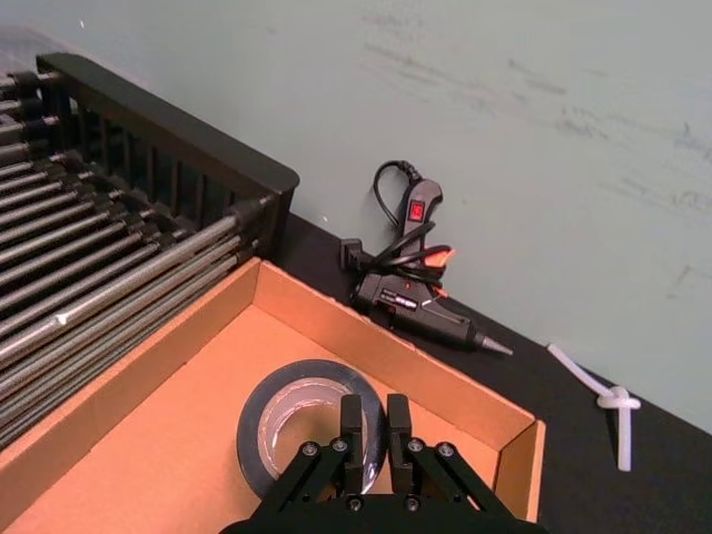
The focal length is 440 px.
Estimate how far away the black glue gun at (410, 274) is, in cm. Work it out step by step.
Real span ~ 7.8 cm
Endpoints: (352, 300), (450, 257)
Apparent span = sqrt((450 - 352)**2 + (300 - 257)**2) = 107 px
Depth = focal length * real span / apparent span = 440 * 7.8 / 107 = 32.1 cm
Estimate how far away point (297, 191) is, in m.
0.39
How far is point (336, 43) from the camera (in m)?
0.32
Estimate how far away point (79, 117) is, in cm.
32.0
